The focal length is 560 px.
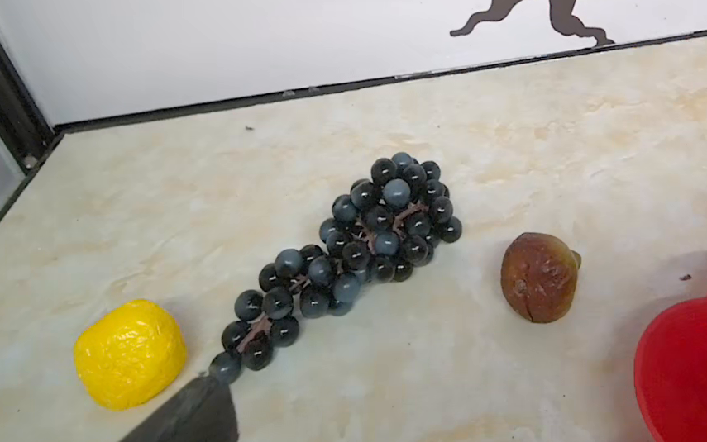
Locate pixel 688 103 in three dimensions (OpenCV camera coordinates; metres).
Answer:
(0.317, -0.099, 0.466)

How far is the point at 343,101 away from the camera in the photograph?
58.0 cm

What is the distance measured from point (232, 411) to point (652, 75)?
53.1 cm

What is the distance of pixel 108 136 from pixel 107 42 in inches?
3.53

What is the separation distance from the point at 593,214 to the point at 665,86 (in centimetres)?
18.9

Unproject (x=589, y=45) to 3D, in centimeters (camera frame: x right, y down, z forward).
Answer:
(27.5, -18.9, 59.0)

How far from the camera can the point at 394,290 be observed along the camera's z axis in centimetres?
40.8

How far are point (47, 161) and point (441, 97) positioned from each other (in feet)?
1.224

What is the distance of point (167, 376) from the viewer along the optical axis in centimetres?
38.6

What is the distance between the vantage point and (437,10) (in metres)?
0.575

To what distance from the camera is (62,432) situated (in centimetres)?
40.1

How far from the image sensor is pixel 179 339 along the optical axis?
1.274ft

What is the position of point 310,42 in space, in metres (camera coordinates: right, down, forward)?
(-0.045, -0.181, 0.605)

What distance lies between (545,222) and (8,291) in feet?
1.300

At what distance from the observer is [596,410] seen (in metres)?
0.318

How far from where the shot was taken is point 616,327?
1.134 ft

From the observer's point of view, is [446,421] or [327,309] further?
[327,309]

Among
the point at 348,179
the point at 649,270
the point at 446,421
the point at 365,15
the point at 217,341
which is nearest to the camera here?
the point at 446,421

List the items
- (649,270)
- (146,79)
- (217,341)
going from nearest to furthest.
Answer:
(649,270), (217,341), (146,79)

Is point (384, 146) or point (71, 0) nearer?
point (384, 146)

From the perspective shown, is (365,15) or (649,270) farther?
(365,15)

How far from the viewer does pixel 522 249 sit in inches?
13.57

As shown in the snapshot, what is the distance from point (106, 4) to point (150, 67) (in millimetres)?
70
